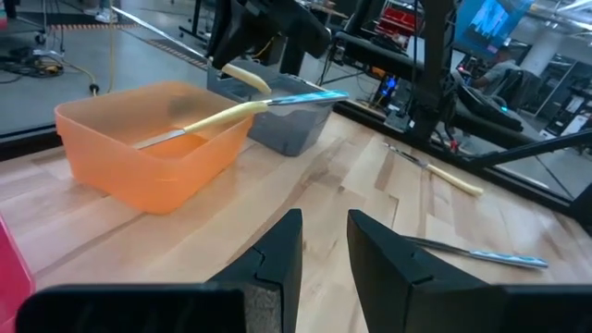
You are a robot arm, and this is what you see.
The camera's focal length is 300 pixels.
(1) Fingertips: closer than 0.12 m to the blade at (176,133)?
Solution: No
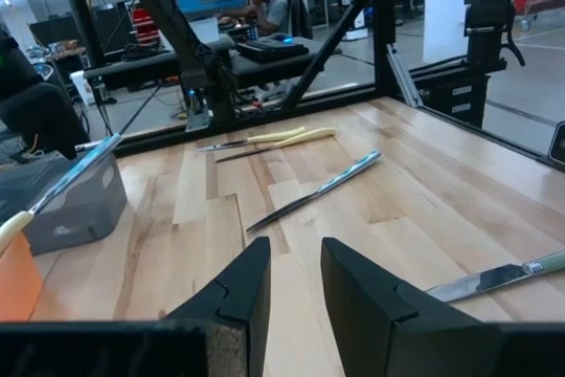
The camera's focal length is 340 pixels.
(2) Fingertips: closer than 0.2 m to the grey bin at (77,220)?
Solution: No
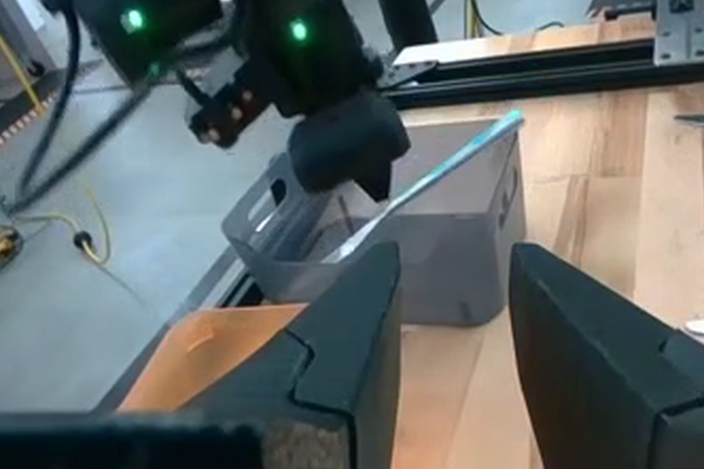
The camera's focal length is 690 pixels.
(3) Fingertips: closer than 0.2 m to the grey plastic bin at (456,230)?
Solution: No
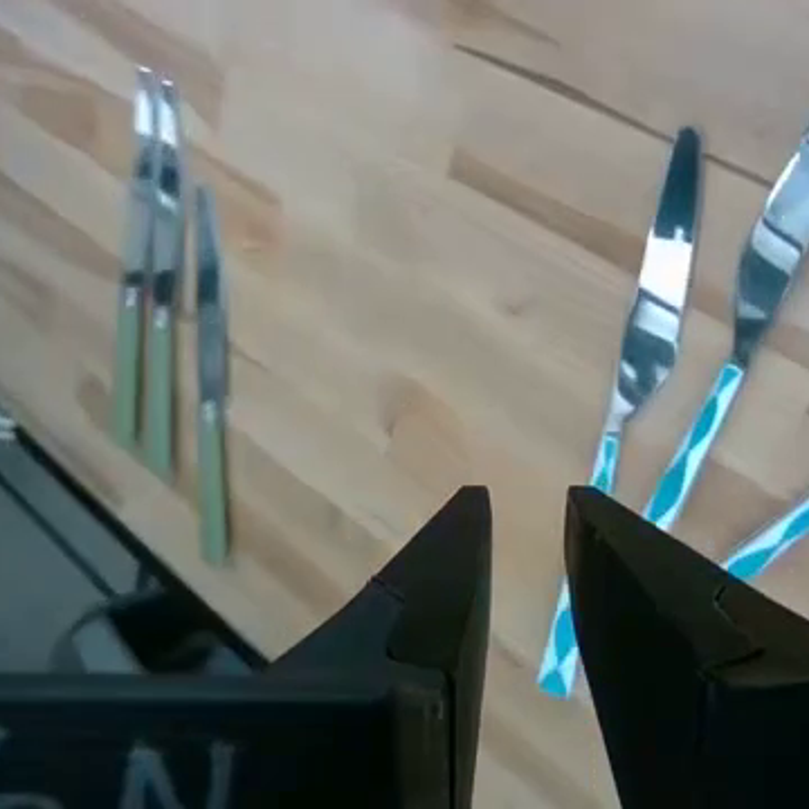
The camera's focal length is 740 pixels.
(4) Fingertips: closer than 0.2 m to the green-handled knife at (210,243)?
Solution: No
